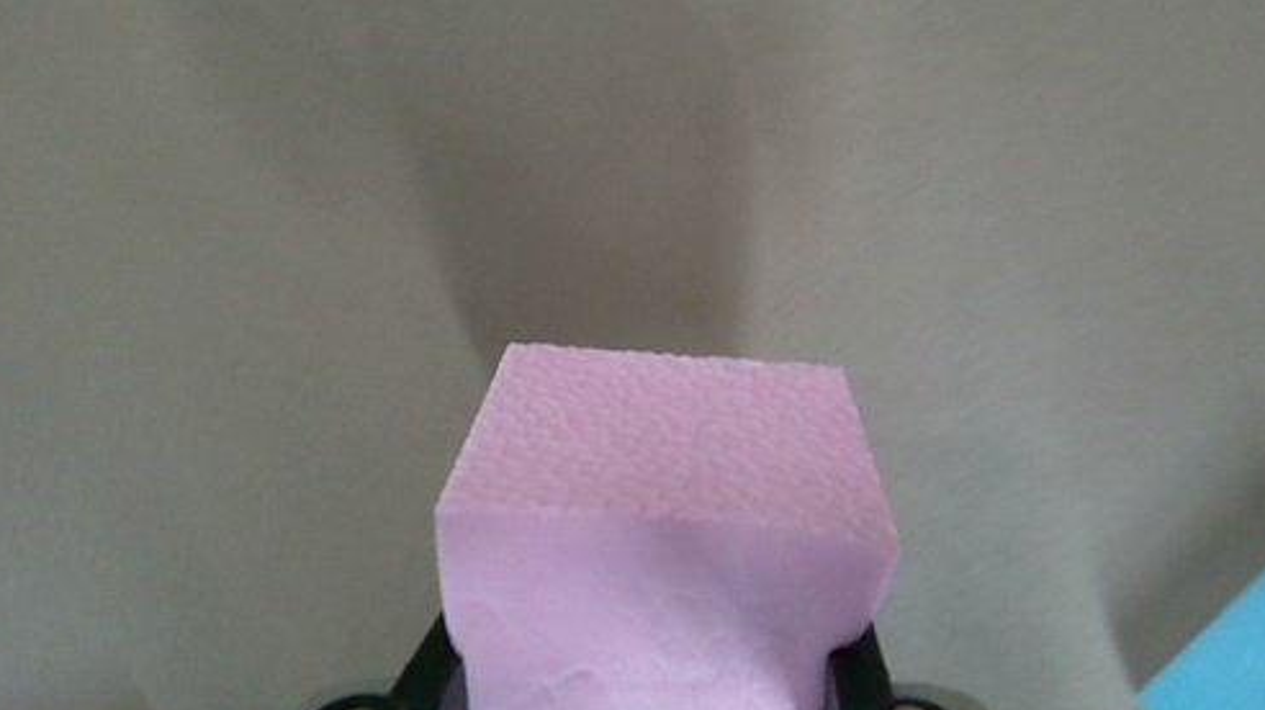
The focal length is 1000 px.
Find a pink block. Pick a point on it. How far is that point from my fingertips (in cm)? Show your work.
Where the fingertips would meet: pixel (657, 670), depth ~ 16.4 cm
Pink block: pixel (669, 533), depth ~ 12.4 cm
Forward = object depth - fingertip depth = 12.4 - 16.4 = -4.0 cm
Right of the fingertips ~ 0.4 cm
Down from the fingertips ~ -3.2 cm
Total distance = sqrt(forward**2 + right**2 + down**2) = sqrt((-4.0)**2 + 0.4**2 + (-3.2)**2) = 5.1 cm
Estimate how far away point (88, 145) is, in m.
0.241
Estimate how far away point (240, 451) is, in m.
0.262
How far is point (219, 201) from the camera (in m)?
0.243
